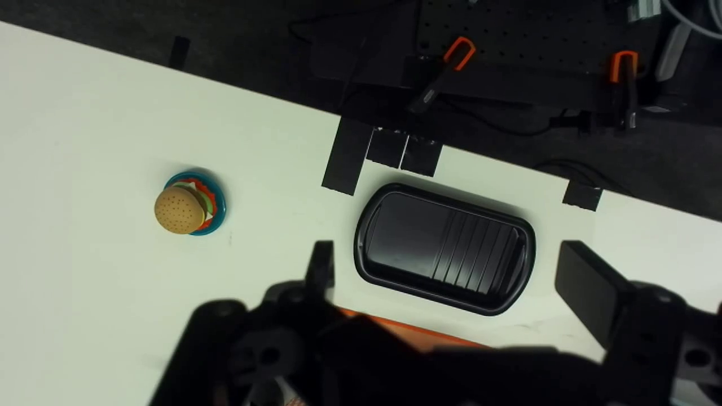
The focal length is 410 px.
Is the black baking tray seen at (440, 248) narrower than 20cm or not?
Yes.
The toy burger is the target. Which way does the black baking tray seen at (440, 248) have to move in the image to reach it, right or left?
left
